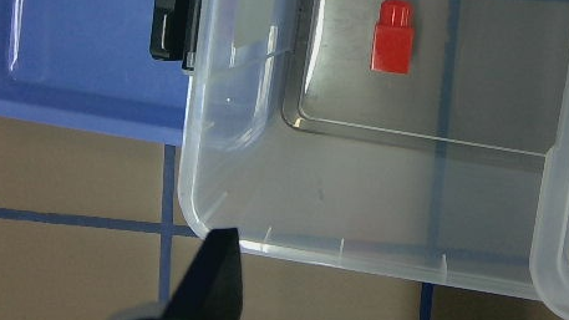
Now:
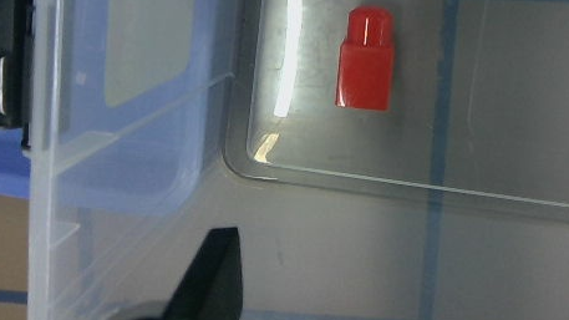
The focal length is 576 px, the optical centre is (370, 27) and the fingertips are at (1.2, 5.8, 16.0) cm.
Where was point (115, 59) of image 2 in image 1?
[236, 18]
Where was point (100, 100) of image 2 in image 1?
[227, 43]
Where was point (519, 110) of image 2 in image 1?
[505, 80]
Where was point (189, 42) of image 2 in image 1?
[270, 18]
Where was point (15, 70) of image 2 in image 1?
[174, 22]
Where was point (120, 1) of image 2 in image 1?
out of view
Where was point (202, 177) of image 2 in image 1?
[266, 126]
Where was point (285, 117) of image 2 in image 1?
[329, 82]
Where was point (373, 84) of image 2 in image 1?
[398, 55]
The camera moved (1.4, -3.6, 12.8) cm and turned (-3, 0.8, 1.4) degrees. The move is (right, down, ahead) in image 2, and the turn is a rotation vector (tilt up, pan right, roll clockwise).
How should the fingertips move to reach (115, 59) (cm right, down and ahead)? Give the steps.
Same point in image 1: (236, 18)
Lens distortion: small
Corrected for the turn = (236, 18) rotated by (3, -0.8, -1.4) degrees = (227, -9)
Parallax in x = 227 - 115 = 112 px
Pixels from centre = 227 - 370 = -143 px
Depth = (focal length × move right - pixels from centre × move ahead) / parallax = (576 × 1.4 - (-143) × 12.8) / 112 = (806.4 - (-1830.4)) / 112 = 2636.8 / 112 = 23.5 cm
Right of the camera = (x - centre x) × depth / focal length = (115 - 370) × 23.5 / 576 = -10.4 cm
Down from the camera = (y - centre y) × depth / focal length = (59 - 27) × 23.5 / 576 = 1.3 cm
Offset = (right, down, depth) - fingertips = (-10.4, 1.3, 23.5) - (1.2, 5.8, 16.0) = (-11.6, -4.5, 7.5) cm
Would closing now pinch that exact spot? no
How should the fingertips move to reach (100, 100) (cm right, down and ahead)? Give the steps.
Same point in image 1: (227, 43)
Lens distortion: small
Corrected for the turn = (227, 43) rotated by (3, -0.8, -1.4) degrees = (219, 16)
Parallax in x = 219 - 100 = 119 px
Pixels from centre = 219 - 370 = -151 px
Depth = (focal length × move right - pixels from centre × move ahead) / parallax = (576 × 1.4 - (-151) × 12.8) / 119 = (806.4 - (-1932.8)) / 119 = 2739.2 / 119 = 23.0 cm
Right of the camera = (x - centre x) × depth / focal length = (100 - 370) × 23.0 / 576 = -10.8 cm
Down from the camera = (y - centre y) × depth / focal length = (100 - 27) × 23.0 / 576 = 2.9 cm
Offset = (right, down, depth) - fingertips = (-10.8, 2.9, 23.0) - (1.2, 5.8, 16.0) = (-12.0, -2.9, 7.0) cm
Would closing now pinch that exact spot? no
